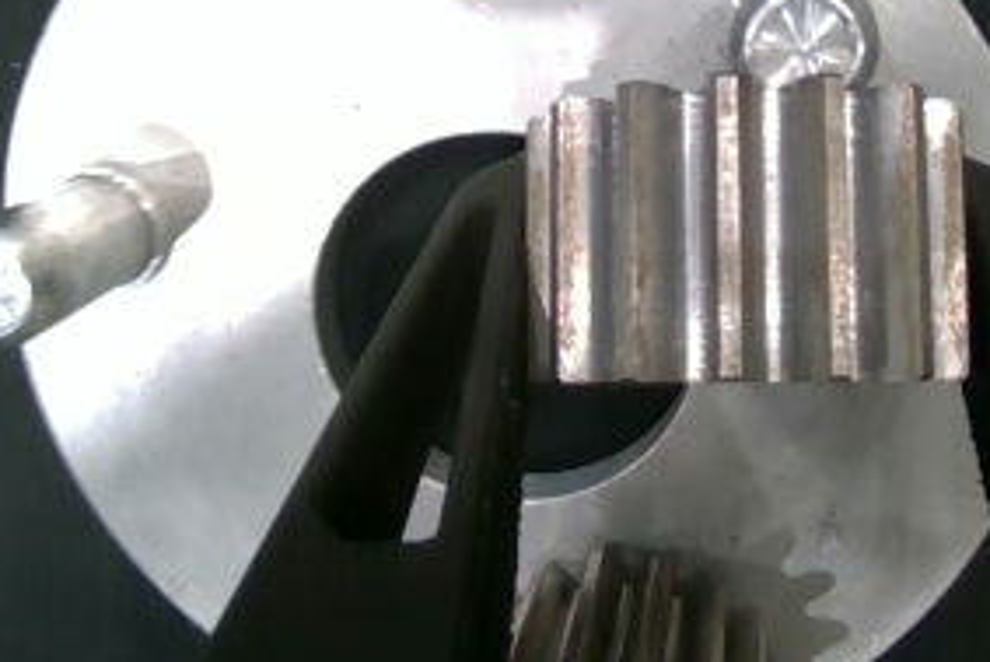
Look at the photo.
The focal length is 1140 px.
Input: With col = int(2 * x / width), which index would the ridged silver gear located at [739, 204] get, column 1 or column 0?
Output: column 1
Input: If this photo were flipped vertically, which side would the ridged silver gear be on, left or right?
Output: right
